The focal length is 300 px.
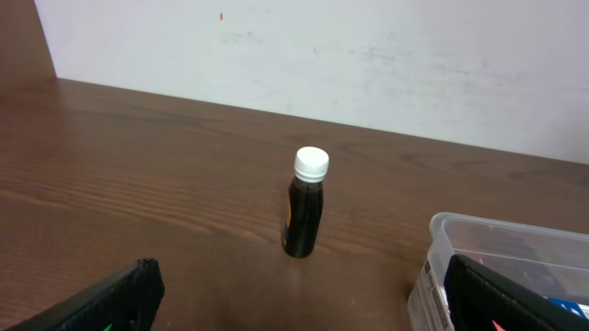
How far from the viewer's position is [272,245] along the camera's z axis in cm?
32.1

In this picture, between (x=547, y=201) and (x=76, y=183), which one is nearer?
(x=76, y=183)

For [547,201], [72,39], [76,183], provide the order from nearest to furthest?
[76,183] < [547,201] < [72,39]

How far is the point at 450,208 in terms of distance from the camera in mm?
420

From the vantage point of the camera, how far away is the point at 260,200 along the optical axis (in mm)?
380

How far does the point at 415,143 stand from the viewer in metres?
0.588

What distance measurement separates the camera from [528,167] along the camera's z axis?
0.563 meters

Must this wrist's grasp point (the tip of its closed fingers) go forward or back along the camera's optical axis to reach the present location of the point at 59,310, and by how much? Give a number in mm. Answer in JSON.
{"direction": "back", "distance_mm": 33}

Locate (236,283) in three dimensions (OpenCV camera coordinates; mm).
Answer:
(-56, 108, 275)

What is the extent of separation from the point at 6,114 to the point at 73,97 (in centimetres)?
10.3

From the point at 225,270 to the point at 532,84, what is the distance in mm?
611

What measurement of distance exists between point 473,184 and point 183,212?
1.453 ft

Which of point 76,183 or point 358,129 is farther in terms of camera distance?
point 358,129

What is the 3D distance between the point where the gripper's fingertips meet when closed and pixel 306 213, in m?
0.184

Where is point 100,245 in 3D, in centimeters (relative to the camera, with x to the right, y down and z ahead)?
(-19.3, 7.7, 29.1)

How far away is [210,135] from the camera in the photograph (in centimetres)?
50.7

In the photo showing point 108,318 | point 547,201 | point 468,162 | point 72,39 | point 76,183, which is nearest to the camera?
point 108,318

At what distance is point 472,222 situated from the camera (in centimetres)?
23.4

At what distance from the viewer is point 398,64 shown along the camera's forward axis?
1.794 ft

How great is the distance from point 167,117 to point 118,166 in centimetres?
17.2

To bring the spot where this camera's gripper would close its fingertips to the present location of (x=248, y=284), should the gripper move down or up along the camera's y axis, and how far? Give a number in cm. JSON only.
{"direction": "down", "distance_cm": 7.6}

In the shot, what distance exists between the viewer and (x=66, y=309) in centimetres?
6.2

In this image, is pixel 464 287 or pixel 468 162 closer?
pixel 464 287

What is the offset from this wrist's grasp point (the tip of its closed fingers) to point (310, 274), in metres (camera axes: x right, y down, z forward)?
(0.014, 0.073, 0.199)

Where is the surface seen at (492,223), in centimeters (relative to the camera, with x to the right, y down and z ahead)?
(15.6, 4.6, 23.6)

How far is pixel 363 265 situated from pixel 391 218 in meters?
0.096

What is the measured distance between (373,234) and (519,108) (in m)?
0.438
